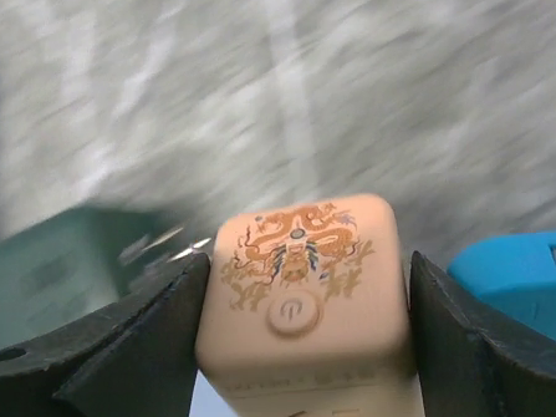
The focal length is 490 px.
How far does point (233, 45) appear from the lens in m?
0.228

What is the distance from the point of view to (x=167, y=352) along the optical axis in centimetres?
11.3

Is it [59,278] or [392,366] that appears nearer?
[392,366]

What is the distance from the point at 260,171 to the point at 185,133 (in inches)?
1.61

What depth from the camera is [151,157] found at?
23.8 centimetres

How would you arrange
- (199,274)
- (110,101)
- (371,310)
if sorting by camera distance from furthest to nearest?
(110,101), (199,274), (371,310)

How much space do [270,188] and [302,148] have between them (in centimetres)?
2.3

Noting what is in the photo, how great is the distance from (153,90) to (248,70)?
4.8 cm

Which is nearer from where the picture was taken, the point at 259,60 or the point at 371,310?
the point at 371,310

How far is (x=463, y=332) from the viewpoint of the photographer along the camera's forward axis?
86 millimetres

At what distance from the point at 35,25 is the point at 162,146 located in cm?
9.6

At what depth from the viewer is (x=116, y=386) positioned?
0.088m

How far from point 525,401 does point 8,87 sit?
0.278m

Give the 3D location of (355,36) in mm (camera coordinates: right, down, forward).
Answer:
(34, -75, 212)

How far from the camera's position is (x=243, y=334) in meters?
0.120

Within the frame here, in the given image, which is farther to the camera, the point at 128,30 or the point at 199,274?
the point at 128,30

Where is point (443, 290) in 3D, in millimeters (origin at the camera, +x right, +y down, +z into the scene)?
(38, 19, 110)

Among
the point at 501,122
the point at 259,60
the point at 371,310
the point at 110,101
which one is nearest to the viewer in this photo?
the point at 371,310

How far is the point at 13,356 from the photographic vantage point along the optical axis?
0.081m

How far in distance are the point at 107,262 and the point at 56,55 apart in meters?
0.117

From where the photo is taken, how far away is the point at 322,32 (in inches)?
8.52

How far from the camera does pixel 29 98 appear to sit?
258 mm

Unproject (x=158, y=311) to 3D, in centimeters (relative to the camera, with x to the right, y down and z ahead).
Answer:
(-2.5, 2.2, 10.8)
